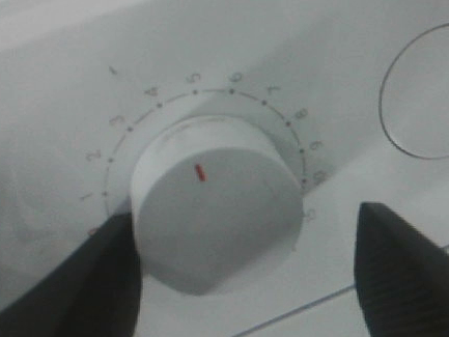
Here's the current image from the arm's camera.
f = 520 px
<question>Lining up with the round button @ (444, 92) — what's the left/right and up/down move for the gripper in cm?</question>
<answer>5.3 to the right, 3.0 up</answer>
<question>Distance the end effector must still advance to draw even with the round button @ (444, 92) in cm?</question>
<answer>2.1</answer>
